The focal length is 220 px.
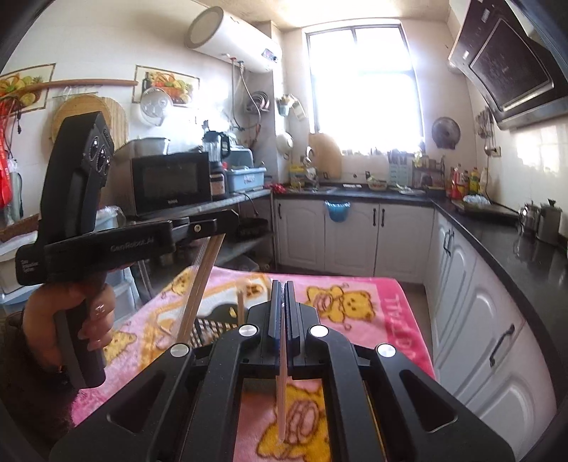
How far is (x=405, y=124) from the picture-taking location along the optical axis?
1.64 meters

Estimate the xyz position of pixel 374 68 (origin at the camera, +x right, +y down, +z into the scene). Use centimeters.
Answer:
(94.5, -169.3, 159.5)

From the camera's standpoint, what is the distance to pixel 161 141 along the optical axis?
2.781 ft

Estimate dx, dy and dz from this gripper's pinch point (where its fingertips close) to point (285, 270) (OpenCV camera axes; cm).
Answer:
(3.5, 28.6, 179.1)

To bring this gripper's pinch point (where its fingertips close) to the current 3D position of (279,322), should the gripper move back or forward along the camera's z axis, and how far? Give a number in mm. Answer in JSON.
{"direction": "back", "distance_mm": 41}

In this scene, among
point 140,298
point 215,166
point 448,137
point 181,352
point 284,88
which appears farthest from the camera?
point 284,88

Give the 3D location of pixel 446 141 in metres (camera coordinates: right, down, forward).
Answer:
(1.457, -0.818, 1.384)

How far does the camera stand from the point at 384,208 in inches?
54.44

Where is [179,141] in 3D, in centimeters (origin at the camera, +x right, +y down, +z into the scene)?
(-71.7, -64.0, 130.3)

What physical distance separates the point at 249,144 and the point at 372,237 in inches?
53.76

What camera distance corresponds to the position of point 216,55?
1240 mm

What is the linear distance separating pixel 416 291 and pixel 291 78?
7.662 ft

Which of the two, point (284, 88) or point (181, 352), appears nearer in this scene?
point (181, 352)

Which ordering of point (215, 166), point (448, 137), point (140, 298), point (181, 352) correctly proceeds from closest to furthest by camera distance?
1. point (181, 352)
2. point (140, 298)
3. point (215, 166)
4. point (448, 137)

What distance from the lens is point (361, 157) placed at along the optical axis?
1.88 m

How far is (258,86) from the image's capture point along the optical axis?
175.6cm

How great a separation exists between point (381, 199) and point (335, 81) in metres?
1.44

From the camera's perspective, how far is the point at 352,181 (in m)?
1.97

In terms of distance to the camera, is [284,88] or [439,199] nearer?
[439,199]

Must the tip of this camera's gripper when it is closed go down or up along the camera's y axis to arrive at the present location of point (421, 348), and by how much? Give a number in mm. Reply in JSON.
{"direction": "down", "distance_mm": 218}

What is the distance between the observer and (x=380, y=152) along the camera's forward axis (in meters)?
1.78

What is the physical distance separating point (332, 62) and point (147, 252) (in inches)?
101.56

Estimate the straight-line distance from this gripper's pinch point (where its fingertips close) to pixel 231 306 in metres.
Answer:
0.26

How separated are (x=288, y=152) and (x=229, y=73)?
983 millimetres

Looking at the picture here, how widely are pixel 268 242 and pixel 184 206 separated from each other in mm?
1001

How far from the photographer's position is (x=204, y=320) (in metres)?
0.37

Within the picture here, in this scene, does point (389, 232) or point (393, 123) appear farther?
point (393, 123)
